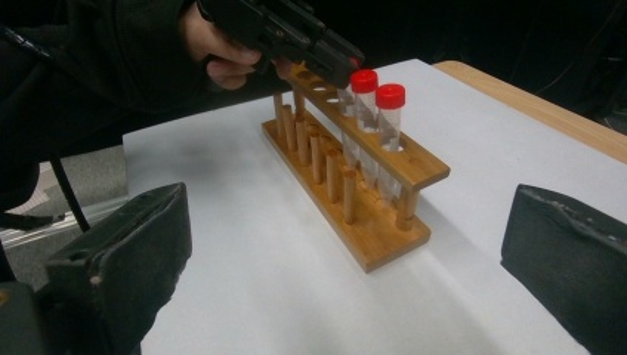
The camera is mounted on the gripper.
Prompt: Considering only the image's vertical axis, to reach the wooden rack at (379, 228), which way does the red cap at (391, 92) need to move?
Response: Down

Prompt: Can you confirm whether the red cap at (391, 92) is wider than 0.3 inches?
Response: Yes

